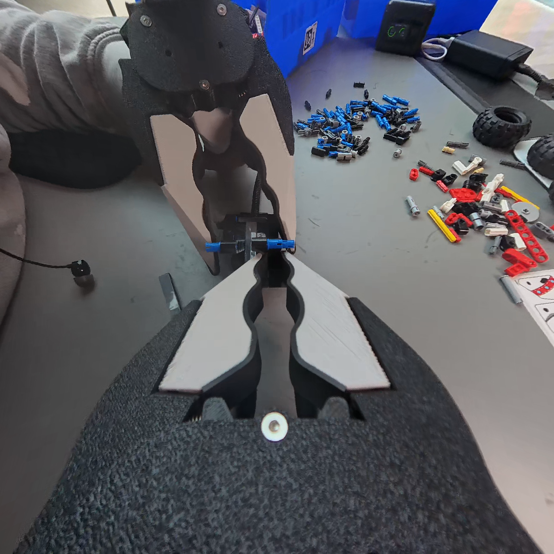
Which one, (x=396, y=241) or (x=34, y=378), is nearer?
(x=34, y=378)

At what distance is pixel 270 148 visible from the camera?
0.153 m

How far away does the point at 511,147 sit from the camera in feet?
0.940

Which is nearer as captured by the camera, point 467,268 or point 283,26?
point 467,268

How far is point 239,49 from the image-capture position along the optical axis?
0.141 meters

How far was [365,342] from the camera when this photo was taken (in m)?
0.077

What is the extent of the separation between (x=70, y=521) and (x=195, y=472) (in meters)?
0.021

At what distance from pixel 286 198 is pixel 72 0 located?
443.8 centimetres

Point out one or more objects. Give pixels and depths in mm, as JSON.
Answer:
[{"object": "blue pin", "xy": [277, 243], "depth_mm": 135}]

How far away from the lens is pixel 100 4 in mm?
2502

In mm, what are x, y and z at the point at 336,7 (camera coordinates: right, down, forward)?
(99, -449, 387)

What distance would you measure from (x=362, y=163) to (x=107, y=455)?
1.016ft

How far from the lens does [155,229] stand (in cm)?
22.0

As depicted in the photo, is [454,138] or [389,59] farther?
[389,59]

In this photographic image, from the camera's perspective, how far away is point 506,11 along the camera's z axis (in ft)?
8.583

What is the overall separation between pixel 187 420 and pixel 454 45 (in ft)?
2.018

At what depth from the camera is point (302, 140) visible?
289 millimetres

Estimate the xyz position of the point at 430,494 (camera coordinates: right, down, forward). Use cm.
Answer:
(2.8, 4.0, 4.2)
